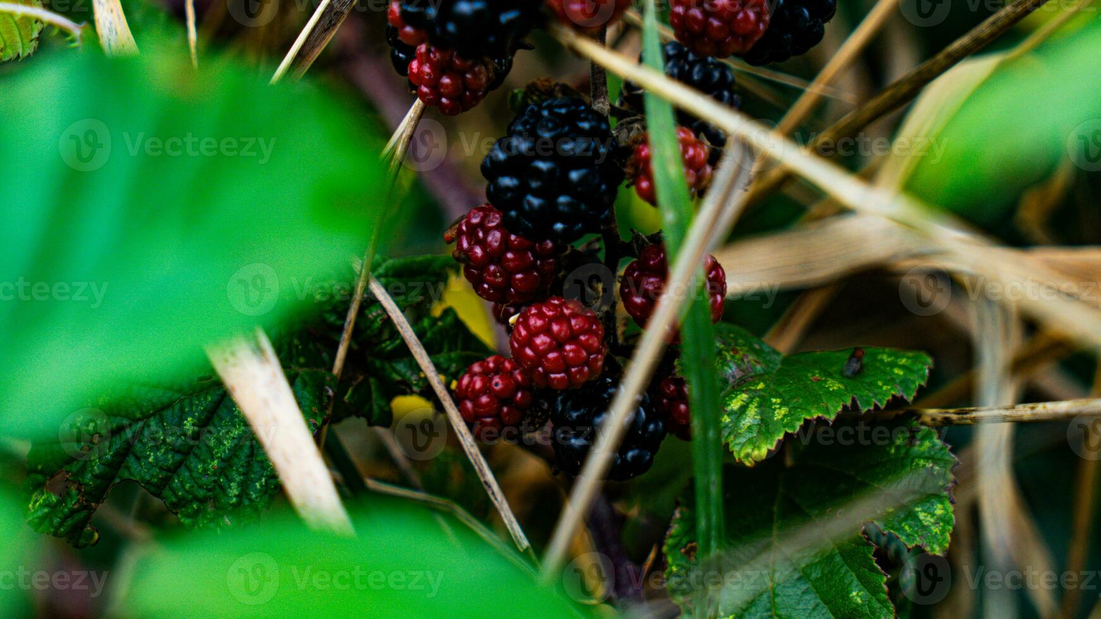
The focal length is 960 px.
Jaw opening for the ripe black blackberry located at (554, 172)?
20 mm.
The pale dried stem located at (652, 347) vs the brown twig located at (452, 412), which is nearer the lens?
The pale dried stem.
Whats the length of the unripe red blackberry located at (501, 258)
16 mm.
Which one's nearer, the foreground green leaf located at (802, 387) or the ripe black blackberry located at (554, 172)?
The ripe black blackberry.
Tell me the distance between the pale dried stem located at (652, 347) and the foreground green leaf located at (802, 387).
43 mm.
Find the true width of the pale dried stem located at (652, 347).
3 mm.
